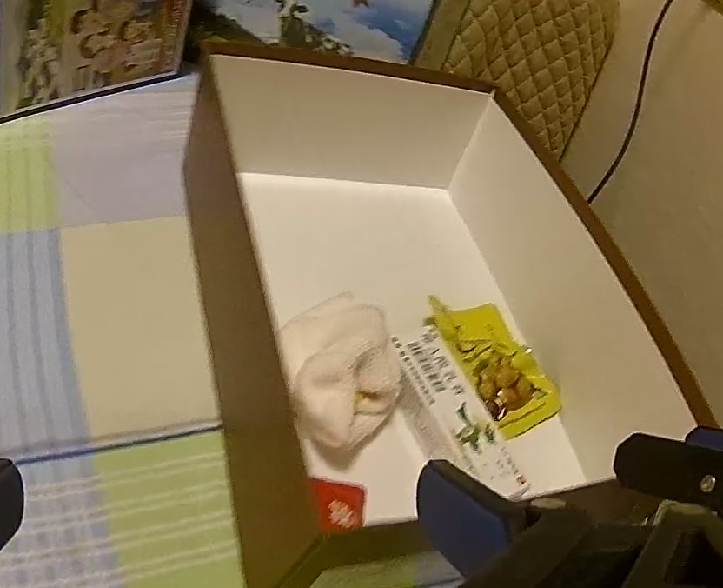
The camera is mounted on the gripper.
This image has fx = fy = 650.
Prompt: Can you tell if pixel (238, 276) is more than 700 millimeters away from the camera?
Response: No

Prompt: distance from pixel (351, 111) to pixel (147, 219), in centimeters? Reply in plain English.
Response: Measured point to point, pixel (351, 111) and pixel (147, 219) are 17.8 centimeters apart.

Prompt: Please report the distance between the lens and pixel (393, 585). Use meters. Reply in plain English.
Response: The z-distance from the camera to pixel (393, 585) is 0.299 meters.

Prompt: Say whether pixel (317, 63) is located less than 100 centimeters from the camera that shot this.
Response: Yes

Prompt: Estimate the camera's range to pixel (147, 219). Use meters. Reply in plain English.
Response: In camera coordinates, pixel (147, 219) has a depth of 0.444 meters.

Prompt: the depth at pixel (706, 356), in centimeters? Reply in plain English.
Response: Looking through the camera, pixel (706, 356) is about 79.9 centimeters away.

